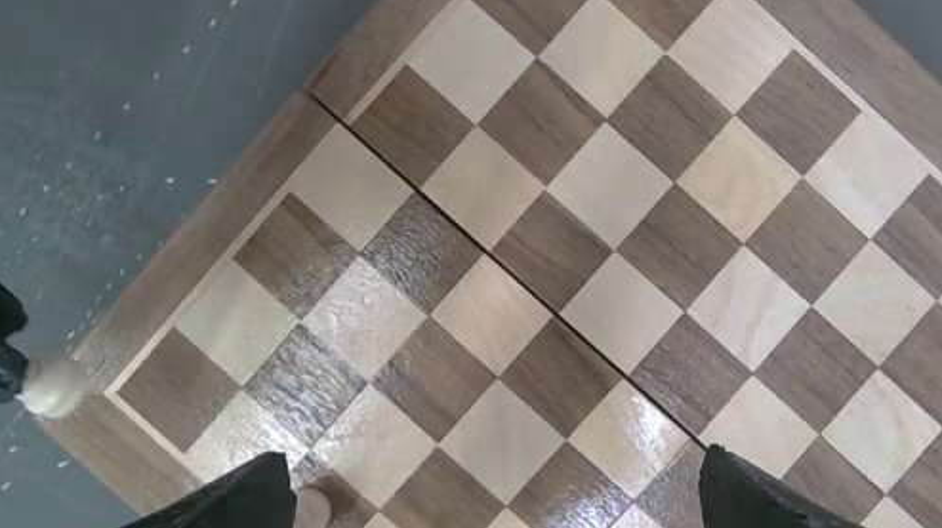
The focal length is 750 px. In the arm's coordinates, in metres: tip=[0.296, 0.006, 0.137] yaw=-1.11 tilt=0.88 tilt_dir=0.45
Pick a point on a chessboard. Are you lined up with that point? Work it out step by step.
Chessboard: pixel (607, 231)
Spot straight below the gripper: (497, 428)
Gap right in the picture ≈ 0.036 m
Gap up in the picture ≈ 0.065 m
Picture right, in the arm's axes = (cos(yaw), sin(yaw)) = (cos(-1.11), sin(-1.11)) = (0.445, -0.896)
Picture up, in the arm's axes = (-sin(yaw), cos(yaw)) = (0.896, 0.445)
Move = gap right × picture right + gap up × picture up = 0.036 × (0.445, -0.896) + 0.065 × (0.896, 0.445) = (0.074, -0.003) m
Target = tip + move = (0.296, 0.006) + (0.074, -0.003) = (0.370, 0.003) m
Length of the move = √(0.074² + (-0.003)²) = 0.074 m
Lined up (within 0.02 m)? 0.074 ≥ 0.02, so no
